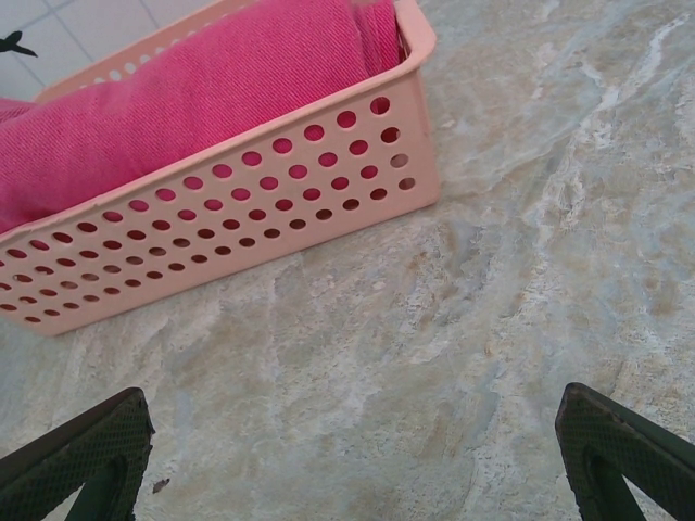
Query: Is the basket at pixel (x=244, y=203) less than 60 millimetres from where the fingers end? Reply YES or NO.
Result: NO
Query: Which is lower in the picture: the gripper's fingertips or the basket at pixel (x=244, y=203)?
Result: the gripper's fingertips
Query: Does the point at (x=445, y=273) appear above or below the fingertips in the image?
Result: above
